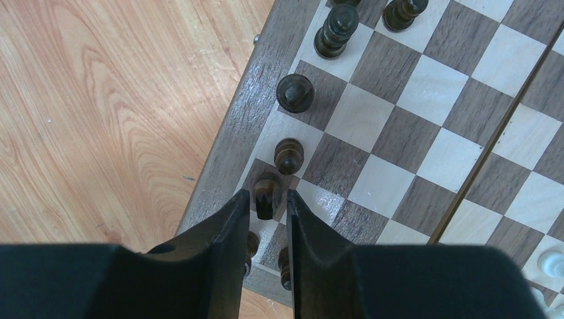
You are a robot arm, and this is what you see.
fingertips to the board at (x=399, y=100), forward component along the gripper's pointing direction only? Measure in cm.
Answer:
about 4.8 cm
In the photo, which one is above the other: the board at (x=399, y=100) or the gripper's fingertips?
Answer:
the board at (x=399, y=100)
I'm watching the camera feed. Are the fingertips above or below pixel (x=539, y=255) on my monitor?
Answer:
above
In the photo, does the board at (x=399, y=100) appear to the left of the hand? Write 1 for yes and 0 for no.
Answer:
0
